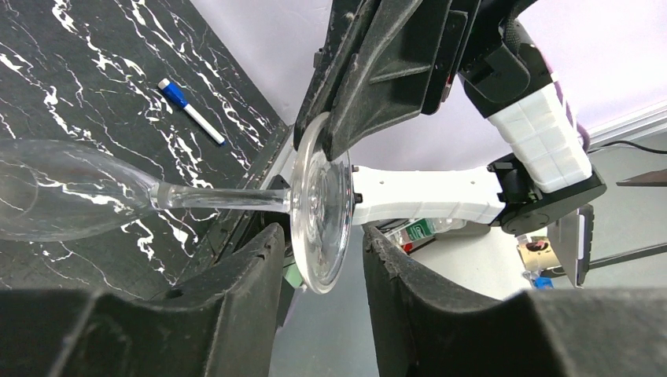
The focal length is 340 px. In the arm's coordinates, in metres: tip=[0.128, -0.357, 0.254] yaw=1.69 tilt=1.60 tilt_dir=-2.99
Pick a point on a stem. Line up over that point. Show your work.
Stem: pixel (256, 203)
Going straight down, the gripper lands at: (321, 232)
Error right in the picture ~ -0.024 m
Error up in the picture ~ 0.009 m
Picture right, in the arm's axes = (cos(yaw), sin(yaw)) = (cos(1.69), sin(1.69)) = (-0.119, 0.993)
Picture up, in the arm's axes = (-sin(yaw), cos(yaw)) = (-0.993, -0.119)
Move = error right * picture right + error up * picture up = -0.024 * (-0.119, 0.993) + 0.009 * (-0.993, -0.119) = (-0.006, -0.025) m
New position = tip + move = (0.128, -0.357) + (-0.006, -0.025) = (0.122, -0.382) m
Length of the move = sqrt((-0.006)**2 + (-0.025)**2) = 0.026 m
Lined up before the move (within 0.02 m)? 0.026 >= 0.02, so no
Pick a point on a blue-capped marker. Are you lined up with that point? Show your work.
Blue-capped marker: pixel (167, 86)
Going straight down, the gripper lands at: (321, 232)
Error right in the picture ~ -0.029 m
Error up in the picture ~ 0.297 m
Picture right, in the arm's axes = (cos(yaw), sin(yaw)) = (cos(1.69), sin(1.69)) = (-0.119, 0.993)
Picture up, in the arm's axes = (-sin(yaw), cos(yaw)) = (-0.993, -0.119)
Move = error right * picture right + error up * picture up = -0.029 * (-0.119, 0.993) + 0.297 * (-0.993, -0.119) = (-0.291, -0.064) m
New position = tip + move = (0.128, -0.357) + (-0.291, -0.064) = (-0.163, -0.421) m
Length of the move = sqrt((-0.291)**2 + (-0.064)**2) = 0.298 m
Lined up (within 0.02 m)? 0.298 >= 0.02, so no
